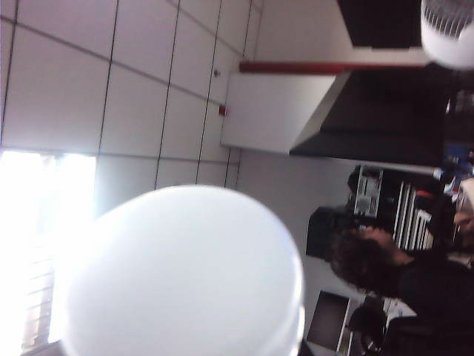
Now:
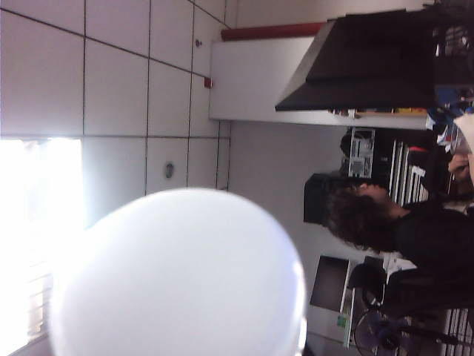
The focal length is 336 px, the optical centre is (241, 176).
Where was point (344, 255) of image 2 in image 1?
[344, 293]
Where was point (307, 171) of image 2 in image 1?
[313, 203]
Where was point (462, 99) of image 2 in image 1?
[471, 154]
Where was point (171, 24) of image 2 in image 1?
[193, 53]
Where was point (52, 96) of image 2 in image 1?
[74, 114]
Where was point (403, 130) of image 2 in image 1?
[410, 173]
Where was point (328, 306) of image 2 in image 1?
[325, 343]
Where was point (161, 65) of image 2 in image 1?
[179, 91]
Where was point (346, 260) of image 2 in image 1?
[347, 298]
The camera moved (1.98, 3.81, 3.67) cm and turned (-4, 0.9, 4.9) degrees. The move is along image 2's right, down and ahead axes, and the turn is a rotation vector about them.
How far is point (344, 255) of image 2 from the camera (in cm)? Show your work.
Match in image 1: (344, 293)
Lens distortion: small
Corrected for the turn = (344, 293) rotated by (4, -0.9, -4.9) degrees = (345, 258)
Shift in y = 258 - 255 = 3 px, too small to triangulate
Depth: about 351.4 cm
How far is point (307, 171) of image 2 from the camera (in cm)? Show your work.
Match in image 1: (313, 203)
Lens distortion: small
Corrected for the turn = (313, 203) rotated by (4, -0.9, -4.9) degrees = (308, 173)
Shift in y = 173 - 171 = 2 px, too small to triangulate
Depth: about 354.9 cm
